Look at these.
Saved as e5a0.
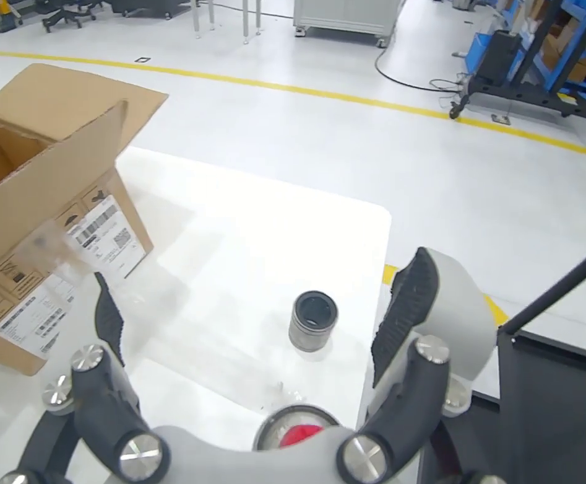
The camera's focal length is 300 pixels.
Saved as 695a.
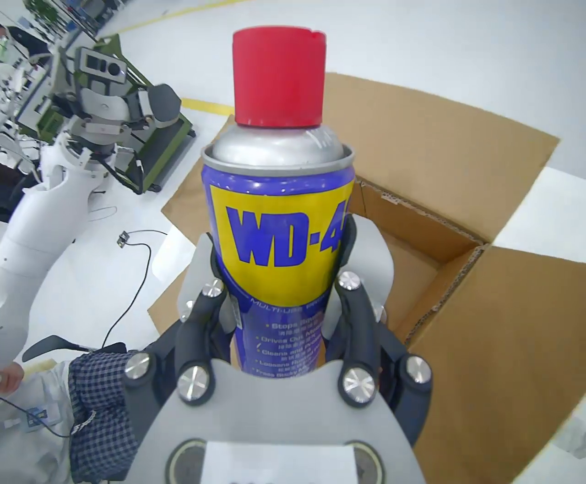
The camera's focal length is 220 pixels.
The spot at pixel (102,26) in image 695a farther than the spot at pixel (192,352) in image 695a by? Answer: 339.4 centimetres
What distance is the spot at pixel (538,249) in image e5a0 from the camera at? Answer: 138.1 centimetres
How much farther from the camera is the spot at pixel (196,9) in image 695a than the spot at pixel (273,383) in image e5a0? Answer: 202.1 centimetres
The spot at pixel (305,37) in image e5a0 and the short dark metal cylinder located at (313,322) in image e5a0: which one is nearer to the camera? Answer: the short dark metal cylinder located at (313,322) in image e5a0
